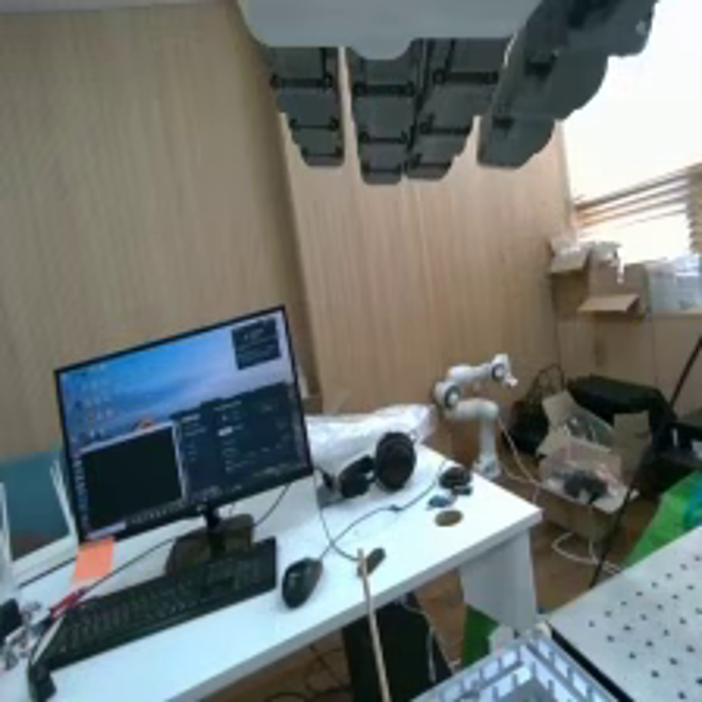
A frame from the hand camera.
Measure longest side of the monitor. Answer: About 54.5 cm.
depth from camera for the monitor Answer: About 101.3 cm.
